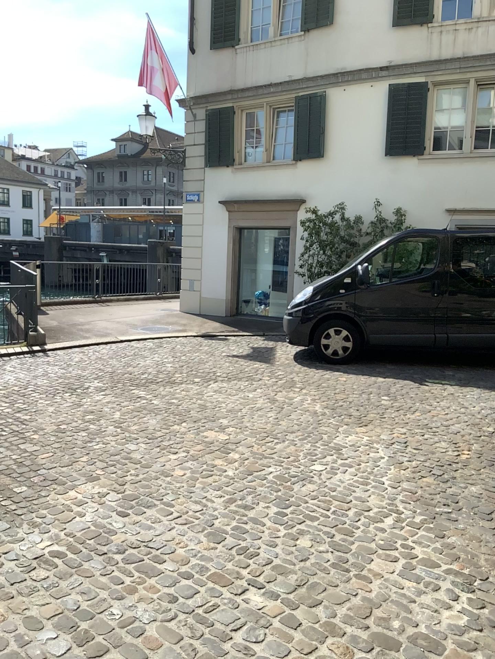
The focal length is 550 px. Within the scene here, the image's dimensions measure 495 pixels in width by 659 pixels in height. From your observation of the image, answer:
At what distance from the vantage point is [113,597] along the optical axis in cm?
238

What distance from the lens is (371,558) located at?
107 inches

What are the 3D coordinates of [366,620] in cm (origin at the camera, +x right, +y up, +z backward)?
(48, -120, -226)

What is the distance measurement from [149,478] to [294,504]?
0.98m

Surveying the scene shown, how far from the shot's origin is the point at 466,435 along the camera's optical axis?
4.68 meters

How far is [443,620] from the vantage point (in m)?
2.26

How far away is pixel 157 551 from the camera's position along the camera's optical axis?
275cm

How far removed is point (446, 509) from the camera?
3.31 m

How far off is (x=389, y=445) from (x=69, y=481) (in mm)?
2403

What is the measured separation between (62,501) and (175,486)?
27.1 inches

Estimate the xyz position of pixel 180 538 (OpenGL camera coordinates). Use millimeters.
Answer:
(-356, -1101, -2889)

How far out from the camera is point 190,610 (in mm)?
2301

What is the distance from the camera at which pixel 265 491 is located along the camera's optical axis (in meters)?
3.47

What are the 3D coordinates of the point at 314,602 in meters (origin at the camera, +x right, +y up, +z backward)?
(0.28, -1.18, -2.37)

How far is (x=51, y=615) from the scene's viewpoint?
226cm
